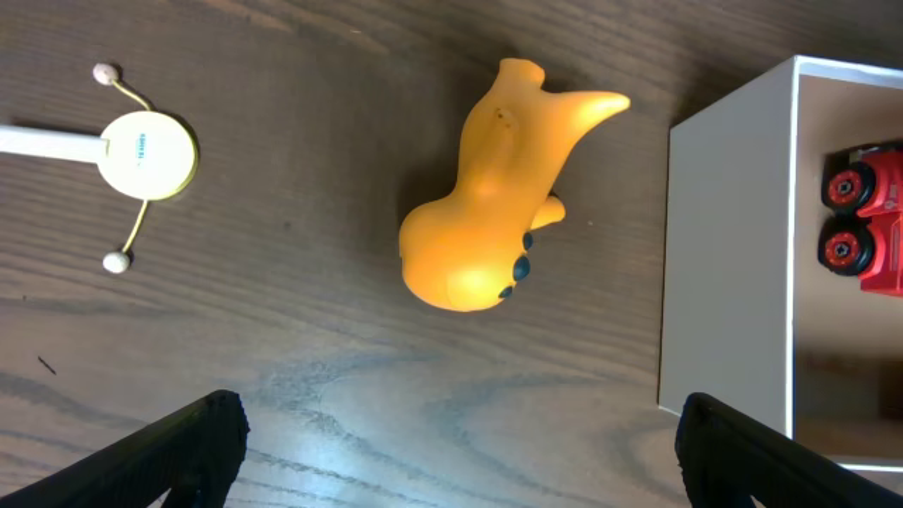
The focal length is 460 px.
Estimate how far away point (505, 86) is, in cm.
24.0
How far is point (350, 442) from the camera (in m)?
0.268
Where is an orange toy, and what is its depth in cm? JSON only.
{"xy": [466, 242], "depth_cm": 22.2}
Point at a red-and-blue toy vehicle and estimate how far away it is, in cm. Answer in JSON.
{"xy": [864, 181], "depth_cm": 29.0}
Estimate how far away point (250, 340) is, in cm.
26.5
